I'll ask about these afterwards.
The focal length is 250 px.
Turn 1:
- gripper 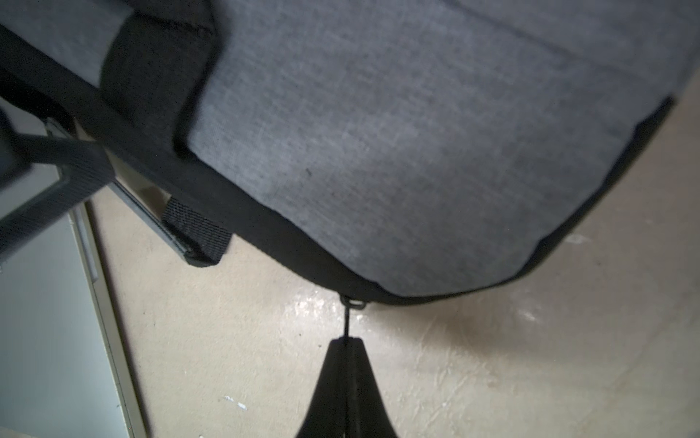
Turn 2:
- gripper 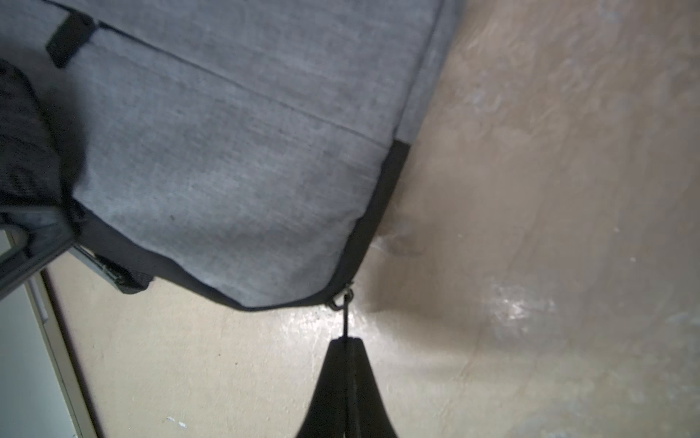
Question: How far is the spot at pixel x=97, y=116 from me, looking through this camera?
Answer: 8.3 centimetres.

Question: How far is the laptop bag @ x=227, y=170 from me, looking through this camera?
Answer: 7.8 centimetres.

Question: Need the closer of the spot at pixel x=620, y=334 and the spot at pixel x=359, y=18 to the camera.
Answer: The spot at pixel x=359, y=18.

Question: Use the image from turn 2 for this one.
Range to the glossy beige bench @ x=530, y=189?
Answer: 9.2 centimetres.

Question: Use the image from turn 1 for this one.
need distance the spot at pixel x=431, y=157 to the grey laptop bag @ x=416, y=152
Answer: 0.5 centimetres.

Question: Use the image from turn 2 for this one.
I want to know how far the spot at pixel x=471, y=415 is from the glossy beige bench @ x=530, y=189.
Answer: 9.6 centimetres.

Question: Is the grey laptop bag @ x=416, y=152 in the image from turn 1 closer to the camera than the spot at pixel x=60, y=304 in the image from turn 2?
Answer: Yes.

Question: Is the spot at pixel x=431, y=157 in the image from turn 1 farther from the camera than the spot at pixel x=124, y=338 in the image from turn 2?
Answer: No.

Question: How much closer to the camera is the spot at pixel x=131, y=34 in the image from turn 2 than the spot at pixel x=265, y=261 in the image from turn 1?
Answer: 5.1 centimetres.

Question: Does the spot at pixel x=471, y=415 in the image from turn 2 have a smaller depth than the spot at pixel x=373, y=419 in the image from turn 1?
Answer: No.

